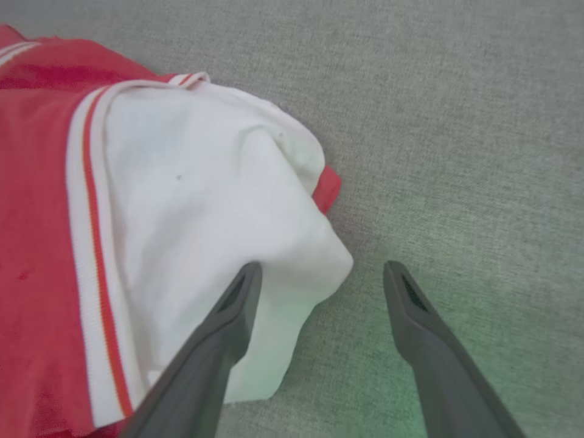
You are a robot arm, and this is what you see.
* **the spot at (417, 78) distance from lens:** 14.3 cm
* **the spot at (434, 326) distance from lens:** 7.6 cm
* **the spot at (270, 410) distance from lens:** 12.2 cm
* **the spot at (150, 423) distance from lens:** 5.6 cm
